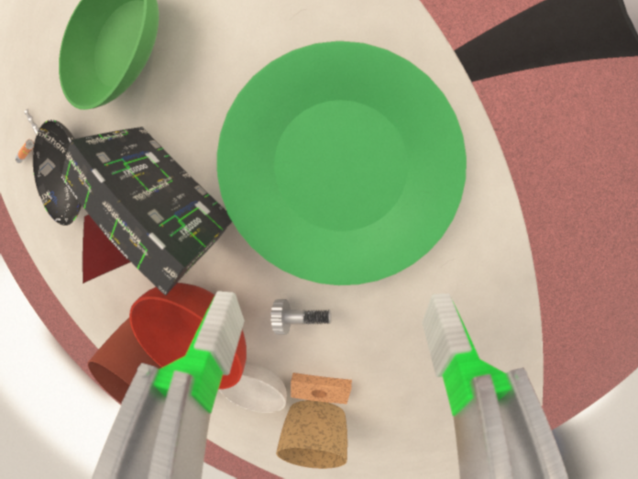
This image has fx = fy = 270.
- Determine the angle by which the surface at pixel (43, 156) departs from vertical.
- roughly 46 deg
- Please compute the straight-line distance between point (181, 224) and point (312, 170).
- roughly 8.7 centimeters
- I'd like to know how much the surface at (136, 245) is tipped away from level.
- roughly 0 deg
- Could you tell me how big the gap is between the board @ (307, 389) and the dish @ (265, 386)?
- roughly 0.5 centimeters
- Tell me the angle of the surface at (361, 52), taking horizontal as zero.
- roughly 27 deg
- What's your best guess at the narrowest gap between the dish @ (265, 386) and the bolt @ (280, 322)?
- roughly 7.7 centimeters
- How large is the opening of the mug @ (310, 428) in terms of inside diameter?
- roughly 7.8 centimeters
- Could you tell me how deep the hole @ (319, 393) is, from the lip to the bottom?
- roughly 0.7 centimeters
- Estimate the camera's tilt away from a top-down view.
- roughly 26 deg
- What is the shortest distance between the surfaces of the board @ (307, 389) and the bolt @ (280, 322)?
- roughly 7.8 centimeters
